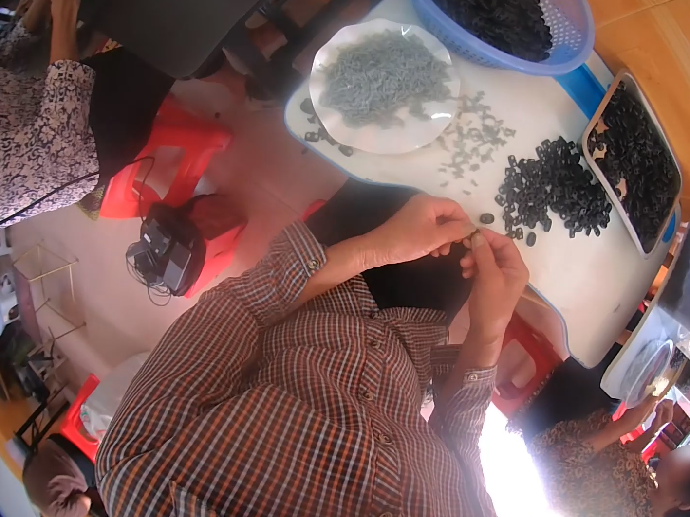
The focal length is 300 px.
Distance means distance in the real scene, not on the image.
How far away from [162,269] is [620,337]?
118.7 centimetres

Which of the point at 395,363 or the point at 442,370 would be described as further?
the point at 442,370

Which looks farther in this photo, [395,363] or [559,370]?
[559,370]

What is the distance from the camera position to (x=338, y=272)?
352 millimetres

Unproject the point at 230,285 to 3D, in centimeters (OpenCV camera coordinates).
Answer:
(-14.4, 3.3, 35.5)

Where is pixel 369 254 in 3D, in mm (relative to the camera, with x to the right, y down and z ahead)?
(28, -5, 337)

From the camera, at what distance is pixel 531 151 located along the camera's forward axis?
14.36 inches

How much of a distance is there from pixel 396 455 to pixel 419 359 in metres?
0.234

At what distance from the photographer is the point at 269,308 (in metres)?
0.357

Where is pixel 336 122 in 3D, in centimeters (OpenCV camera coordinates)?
(-1.3, -16.9, 34.5)

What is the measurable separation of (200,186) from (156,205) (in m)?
0.391

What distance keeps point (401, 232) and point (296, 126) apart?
0.196m

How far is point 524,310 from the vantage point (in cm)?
118.4

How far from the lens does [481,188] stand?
1.257 ft

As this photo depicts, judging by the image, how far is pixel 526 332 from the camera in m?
1.035

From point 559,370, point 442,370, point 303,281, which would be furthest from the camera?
point 559,370

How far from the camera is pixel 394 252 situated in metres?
0.331

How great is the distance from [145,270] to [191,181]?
312 mm

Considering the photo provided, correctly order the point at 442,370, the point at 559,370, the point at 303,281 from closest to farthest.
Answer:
the point at 303,281 < the point at 442,370 < the point at 559,370

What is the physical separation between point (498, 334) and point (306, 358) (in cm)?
23.2

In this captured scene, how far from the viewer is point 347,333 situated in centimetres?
35.5

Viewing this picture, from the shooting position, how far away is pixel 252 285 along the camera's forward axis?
352mm
